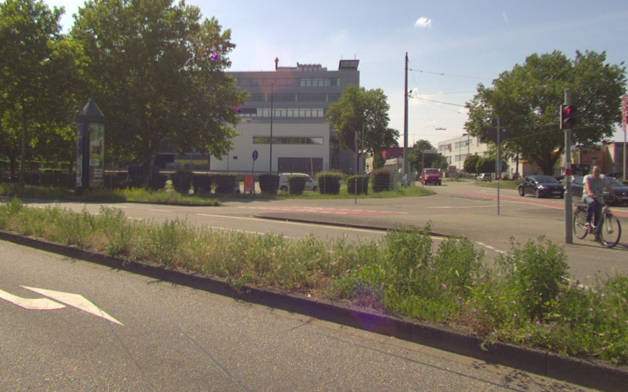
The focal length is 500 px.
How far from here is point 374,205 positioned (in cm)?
2621

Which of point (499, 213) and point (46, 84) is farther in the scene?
point (46, 84)

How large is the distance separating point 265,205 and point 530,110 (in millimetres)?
67932

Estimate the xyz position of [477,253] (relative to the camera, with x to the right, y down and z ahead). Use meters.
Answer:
(3.07, 1.04, 10.05)

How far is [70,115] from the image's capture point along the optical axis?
31.0 metres

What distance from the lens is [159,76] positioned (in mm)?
33789

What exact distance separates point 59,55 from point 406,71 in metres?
24.3

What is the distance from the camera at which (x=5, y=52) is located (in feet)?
97.3

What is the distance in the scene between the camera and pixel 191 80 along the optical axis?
39.7m

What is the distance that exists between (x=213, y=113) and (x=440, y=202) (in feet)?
63.5

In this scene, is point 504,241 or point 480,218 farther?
point 480,218

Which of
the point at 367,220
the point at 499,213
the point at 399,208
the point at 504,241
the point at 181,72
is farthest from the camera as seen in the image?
the point at 181,72

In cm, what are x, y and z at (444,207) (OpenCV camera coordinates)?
(638, 50, 2578)

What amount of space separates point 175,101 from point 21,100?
10.4 meters

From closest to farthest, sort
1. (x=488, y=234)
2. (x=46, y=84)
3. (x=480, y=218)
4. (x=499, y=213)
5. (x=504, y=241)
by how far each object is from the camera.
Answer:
(x=504, y=241) < (x=488, y=234) < (x=480, y=218) < (x=499, y=213) < (x=46, y=84)

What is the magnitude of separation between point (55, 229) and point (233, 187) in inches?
1028

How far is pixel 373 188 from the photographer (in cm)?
3702

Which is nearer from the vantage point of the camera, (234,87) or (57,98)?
(57,98)

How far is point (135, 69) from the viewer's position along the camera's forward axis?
36732mm

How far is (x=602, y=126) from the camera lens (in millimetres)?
81925

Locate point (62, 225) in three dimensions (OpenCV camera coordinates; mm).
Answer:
(-4828, 572, 9249)

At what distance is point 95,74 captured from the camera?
3446 cm

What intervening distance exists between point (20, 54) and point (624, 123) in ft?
235
